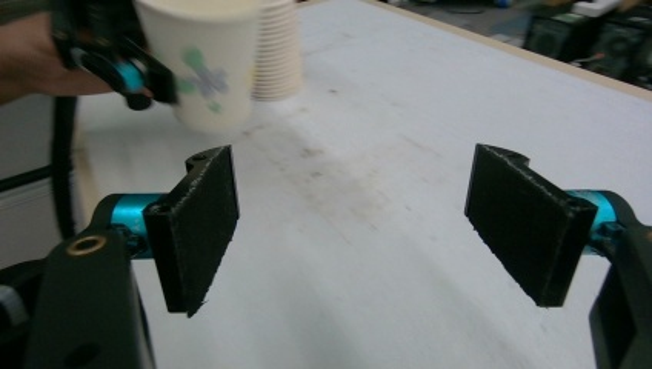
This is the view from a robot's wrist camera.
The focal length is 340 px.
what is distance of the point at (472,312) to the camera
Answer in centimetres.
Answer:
19.6 cm
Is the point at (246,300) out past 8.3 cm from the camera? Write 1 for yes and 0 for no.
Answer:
1
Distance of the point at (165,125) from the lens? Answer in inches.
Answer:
14.0 in
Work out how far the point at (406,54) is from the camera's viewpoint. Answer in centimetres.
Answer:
45.6 cm
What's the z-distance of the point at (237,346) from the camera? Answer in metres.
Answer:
0.189 m
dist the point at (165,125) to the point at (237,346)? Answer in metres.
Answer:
0.259 m
